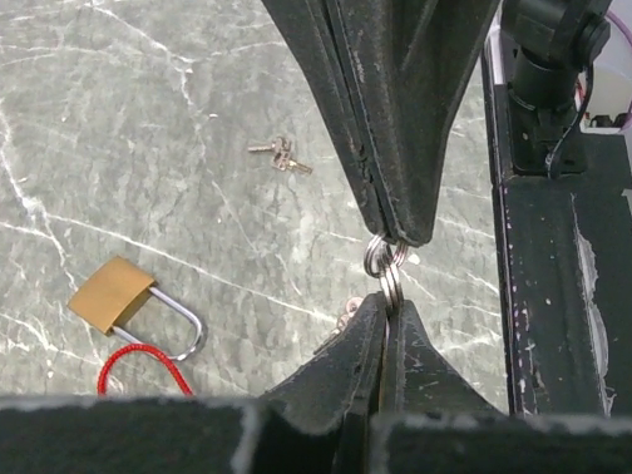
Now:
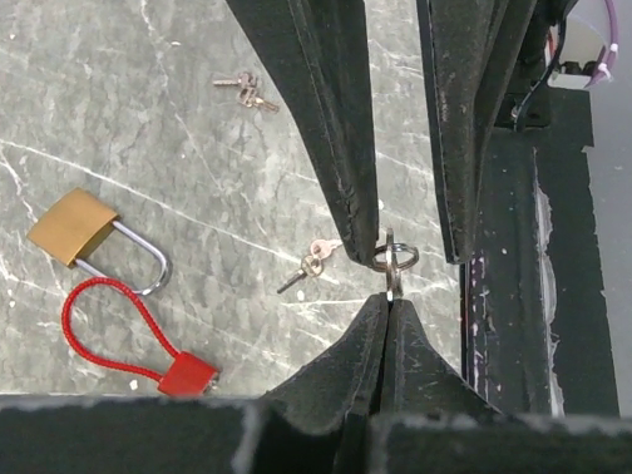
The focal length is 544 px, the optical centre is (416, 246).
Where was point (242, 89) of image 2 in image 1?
[276, 154]
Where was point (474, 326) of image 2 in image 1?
[521, 382]
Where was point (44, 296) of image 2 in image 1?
[81, 365]
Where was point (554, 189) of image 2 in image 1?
[597, 235]
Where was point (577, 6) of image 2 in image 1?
[604, 54]
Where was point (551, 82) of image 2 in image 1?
[583, 128]
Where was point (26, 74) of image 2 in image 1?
[75, 152]
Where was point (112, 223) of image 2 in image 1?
[149, 289]
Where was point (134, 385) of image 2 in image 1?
hidden
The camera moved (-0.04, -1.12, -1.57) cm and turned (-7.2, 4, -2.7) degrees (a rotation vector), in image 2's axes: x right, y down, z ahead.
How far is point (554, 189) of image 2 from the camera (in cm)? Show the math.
Same point in image 1: (597, 235)
Lens distortion: small
Corrected for the turn = (597, 235) rotated by (7.2, -4, 2.7) degrees = (559, 175)
Parallax in y = 175 − 189 = -14 px
Pixels from centre = 175 − 246 = -71 px
Depth = (focal length × move down − pixels from centre × move ahead) ÷ parallax = (544 × (-1.12) − (-71) × (-1.57)) ÷ (-14) = (-609.28 − 111.47) ÷ (-14) = -720.75 ÷ (-14) = 51.5 cm
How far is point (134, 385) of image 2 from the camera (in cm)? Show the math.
Same point in image 1: hidden, so can't triangulate
Depth by eye ≈ 41.4 cm
